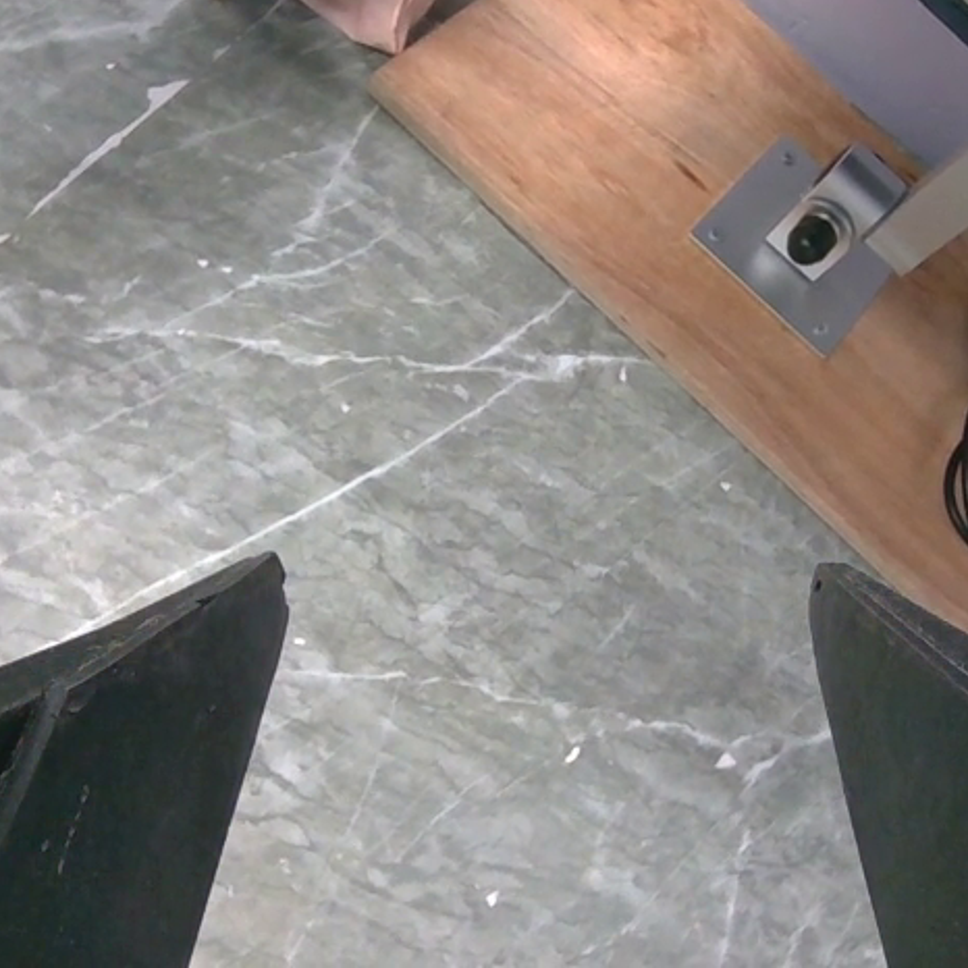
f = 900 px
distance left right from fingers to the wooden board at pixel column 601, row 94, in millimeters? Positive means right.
+17
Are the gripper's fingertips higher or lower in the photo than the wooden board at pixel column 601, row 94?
lower
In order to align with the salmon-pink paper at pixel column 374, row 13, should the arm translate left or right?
left
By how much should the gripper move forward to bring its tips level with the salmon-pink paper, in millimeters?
388
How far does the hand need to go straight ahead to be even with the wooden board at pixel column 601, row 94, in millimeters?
391
